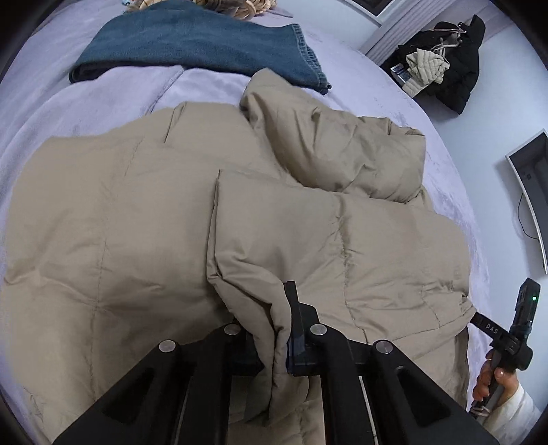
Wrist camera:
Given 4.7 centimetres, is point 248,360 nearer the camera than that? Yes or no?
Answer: No.
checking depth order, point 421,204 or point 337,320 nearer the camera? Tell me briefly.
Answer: Looks like point 337,320.
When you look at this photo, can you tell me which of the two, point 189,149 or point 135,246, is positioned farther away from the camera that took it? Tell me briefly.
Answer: Probably point 189,149.
